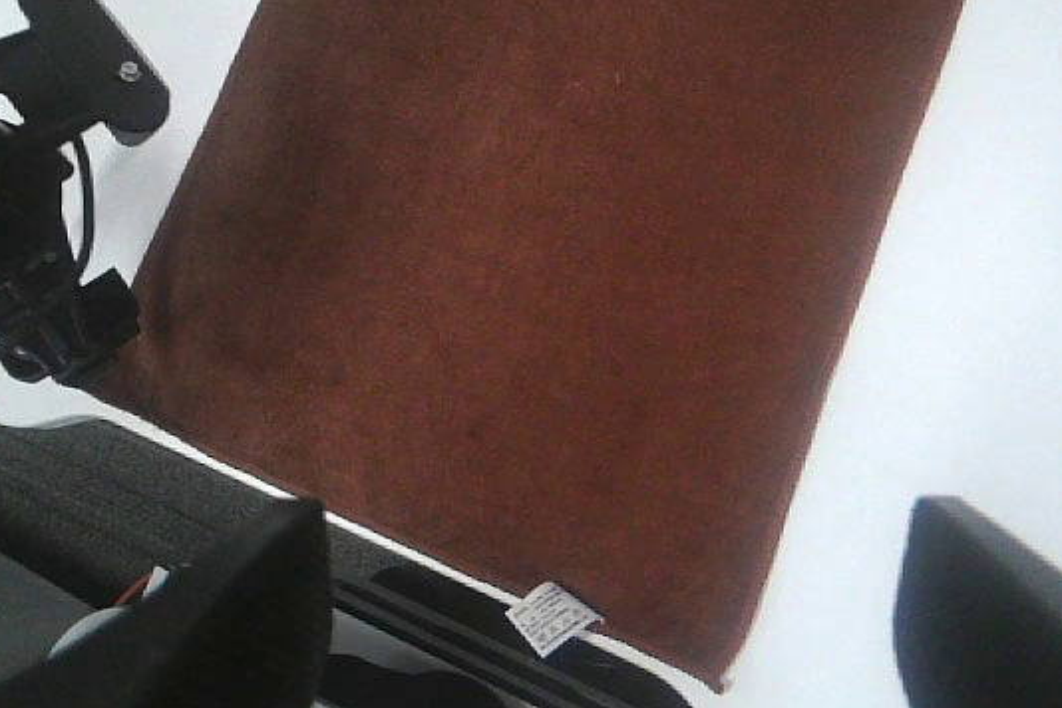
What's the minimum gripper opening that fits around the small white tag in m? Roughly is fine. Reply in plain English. Around 0.03 m, I'd say.
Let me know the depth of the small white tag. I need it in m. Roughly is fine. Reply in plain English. Looks like 0.42 m.
